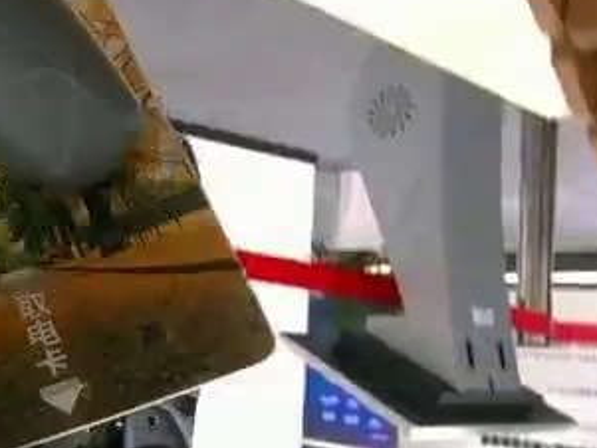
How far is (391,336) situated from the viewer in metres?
1.507

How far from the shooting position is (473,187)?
1535 millimetres

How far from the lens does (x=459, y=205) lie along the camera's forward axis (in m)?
1.502

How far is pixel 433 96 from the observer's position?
1.517 m

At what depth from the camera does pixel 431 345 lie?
57.34 inches

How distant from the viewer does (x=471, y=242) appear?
151.2cm

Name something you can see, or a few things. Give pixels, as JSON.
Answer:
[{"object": "card", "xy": [22, 308]}]
